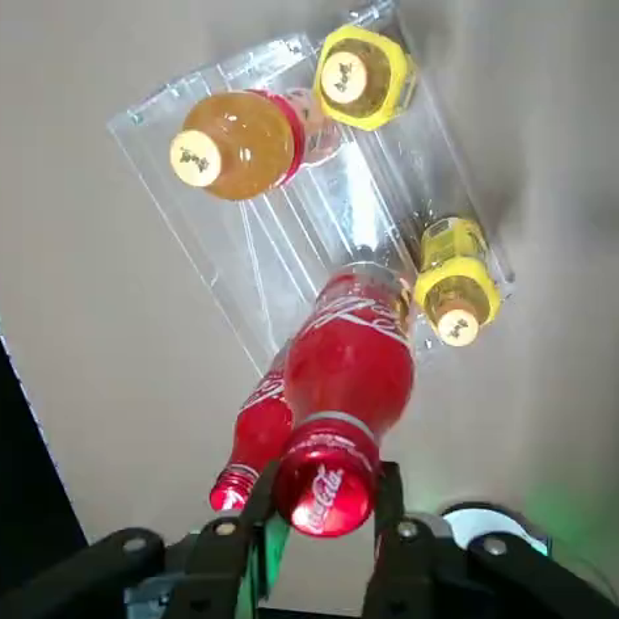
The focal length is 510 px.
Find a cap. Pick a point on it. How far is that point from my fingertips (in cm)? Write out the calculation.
Where the fingertips would meet: at (333, 487), depth ≈ 15.6 cm
Cap: at (193, 154), depth ≈ 26.2 cm
Forward = object depth − fingertip depth = 26.2 − 15.6 = 10.6 cm
Right of the fingertips ≈ -7.8 cm
Down from the fingertips ≈ -13.8 cm
Total distance = √(forward² + right² + down²) = √(10.6² + (-7.8)² + (-13.8)²) = 19.1 cm
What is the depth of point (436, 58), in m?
0.49
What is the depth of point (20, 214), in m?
0.64
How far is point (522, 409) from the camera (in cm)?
63.3
